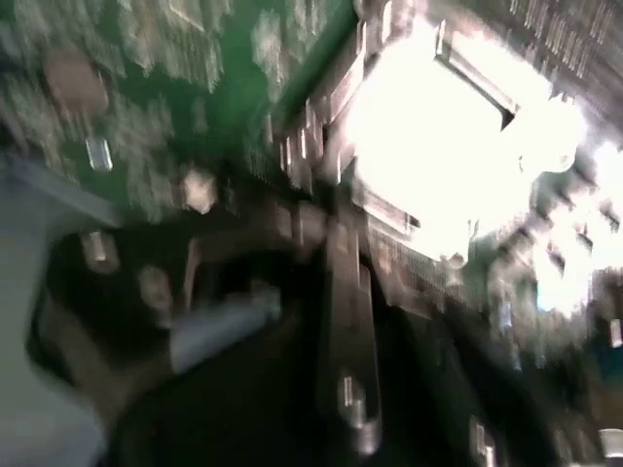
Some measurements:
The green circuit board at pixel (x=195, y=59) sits 13 cm from the camera.
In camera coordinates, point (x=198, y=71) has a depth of 13 cm.
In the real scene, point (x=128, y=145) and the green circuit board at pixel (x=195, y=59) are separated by 4 cm, point to point.
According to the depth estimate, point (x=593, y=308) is 19 cm from the camera.
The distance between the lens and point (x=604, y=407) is 19 cm.
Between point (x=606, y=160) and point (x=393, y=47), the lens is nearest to point (x=393, y=47).
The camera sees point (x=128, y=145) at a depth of 15 cm.
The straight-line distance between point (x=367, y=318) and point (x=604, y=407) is 19 cm.
